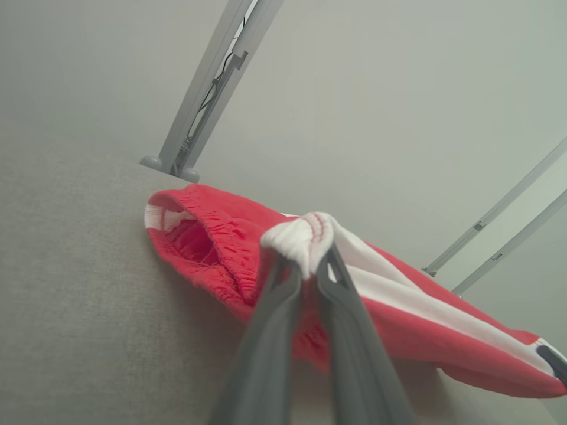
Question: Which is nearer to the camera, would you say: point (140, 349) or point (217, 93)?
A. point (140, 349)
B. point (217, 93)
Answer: A. point (140, 349)

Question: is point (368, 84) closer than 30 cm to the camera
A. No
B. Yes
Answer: A. No

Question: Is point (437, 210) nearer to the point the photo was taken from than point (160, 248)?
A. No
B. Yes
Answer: A. No

